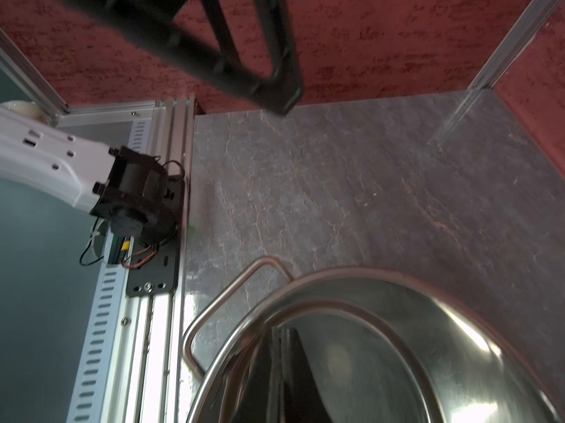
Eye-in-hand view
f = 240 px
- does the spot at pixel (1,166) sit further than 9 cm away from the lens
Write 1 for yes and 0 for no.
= 1
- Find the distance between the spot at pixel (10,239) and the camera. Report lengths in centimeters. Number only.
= 38.0
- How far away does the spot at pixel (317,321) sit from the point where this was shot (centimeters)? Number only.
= 33.9
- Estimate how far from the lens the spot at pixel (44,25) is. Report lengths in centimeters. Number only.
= 39.1
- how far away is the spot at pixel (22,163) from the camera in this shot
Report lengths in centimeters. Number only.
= 21.3
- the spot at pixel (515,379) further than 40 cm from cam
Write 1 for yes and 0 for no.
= 0
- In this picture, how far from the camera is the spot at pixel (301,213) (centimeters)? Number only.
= 41.6
